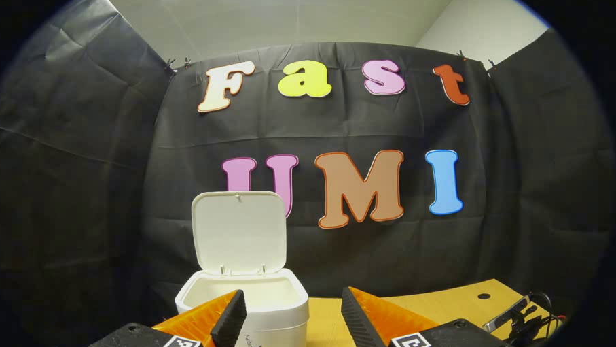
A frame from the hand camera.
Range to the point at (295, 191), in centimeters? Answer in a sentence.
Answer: The camera is separated from the point at (295, 191) by 79.1 cm.
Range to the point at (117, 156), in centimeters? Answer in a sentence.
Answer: The camera is separated from the point at (117, 156) by 56.3 cm.
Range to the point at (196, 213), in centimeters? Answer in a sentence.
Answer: The camera is separated from the point at (196, 213) by 37.8 cm.
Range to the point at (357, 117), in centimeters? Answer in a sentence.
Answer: The camera is separated from the point at (357, 117) by 80.2 cm.
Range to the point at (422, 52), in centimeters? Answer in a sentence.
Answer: The camera is separated from the point at (422, 52) by 79.4 cm.
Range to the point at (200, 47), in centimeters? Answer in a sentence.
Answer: The camera is separated from the point at (200, 47) by 162.4 cm.
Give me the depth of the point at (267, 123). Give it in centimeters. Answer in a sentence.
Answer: The camera depth at the point at (267, 123) is 84.1 cm.
